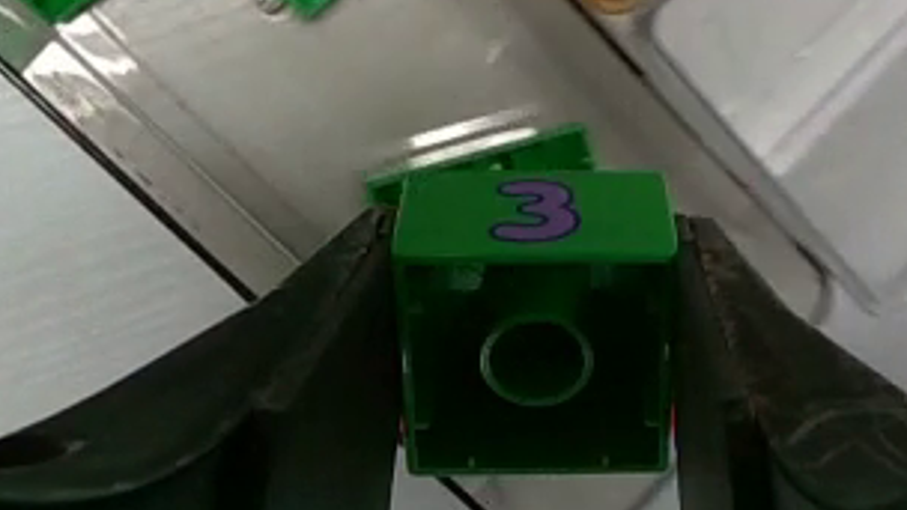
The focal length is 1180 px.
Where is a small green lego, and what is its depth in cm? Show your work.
Position in the image: (535, 278)
Opposite edges: (535, 171), (535, 472)
Span in the image = 472 - 171 = 301 px
Real span ~ 3.6 cm
Depth = focal length * real span / span in the image = 1180 * 3.6 / 301 = 14.1 cm
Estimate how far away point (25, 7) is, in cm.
24.0
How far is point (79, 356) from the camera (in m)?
0.248
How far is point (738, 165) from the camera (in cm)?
21.4
